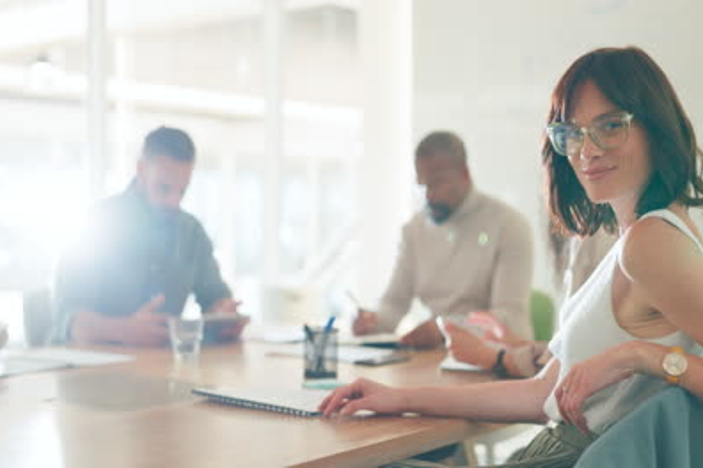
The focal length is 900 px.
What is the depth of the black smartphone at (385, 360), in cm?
258.6
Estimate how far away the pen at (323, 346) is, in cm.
225.5
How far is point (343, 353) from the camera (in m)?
2.727
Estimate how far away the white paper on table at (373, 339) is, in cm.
305.4
